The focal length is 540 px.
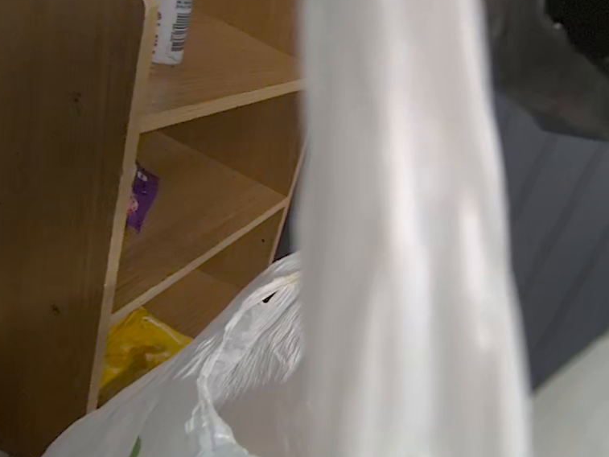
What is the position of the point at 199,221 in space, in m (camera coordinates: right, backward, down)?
(-0.100, -0.594, -0.005)

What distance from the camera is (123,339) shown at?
615 millimetres

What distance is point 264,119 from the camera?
2.228ft

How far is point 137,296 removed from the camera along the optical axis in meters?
0.472

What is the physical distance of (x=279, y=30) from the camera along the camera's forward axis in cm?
63.6

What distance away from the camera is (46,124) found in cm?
39.2

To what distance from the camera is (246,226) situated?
24.26 inches

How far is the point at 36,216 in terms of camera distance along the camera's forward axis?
42.2 centimetres

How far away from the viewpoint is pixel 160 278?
49.9cm

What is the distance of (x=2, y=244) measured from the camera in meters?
0.444

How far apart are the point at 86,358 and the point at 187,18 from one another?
25.2 cm

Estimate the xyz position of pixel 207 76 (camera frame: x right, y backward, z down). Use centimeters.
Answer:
(-7.3, -48.3, -11.5)

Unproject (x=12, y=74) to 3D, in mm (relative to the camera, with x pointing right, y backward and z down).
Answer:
(-172, -390, -87)
